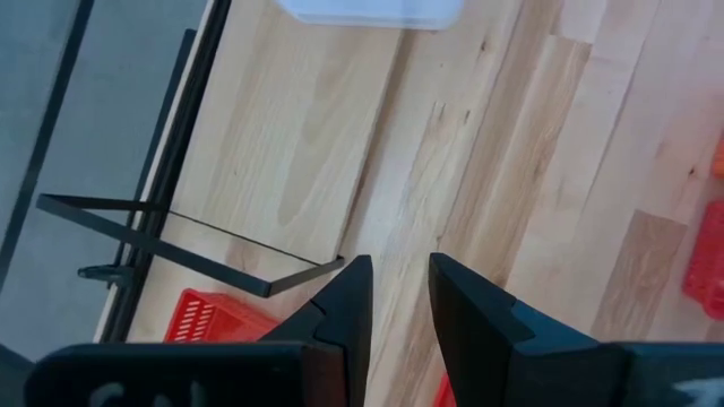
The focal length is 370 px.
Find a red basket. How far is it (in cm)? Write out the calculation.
Pixel: (215, 318)
Edges: (173, 315), (265, 315)
Span in the image = 265 − 173 = 92 px
Physical span ≈ 9.6 cm
Depth = focal length × physical span ÷ span in the image = 370 × 9.6 ÷ 92 = 38.6 cm
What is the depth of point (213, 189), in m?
0.395
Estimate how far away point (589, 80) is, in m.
0.365
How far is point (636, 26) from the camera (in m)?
0.358
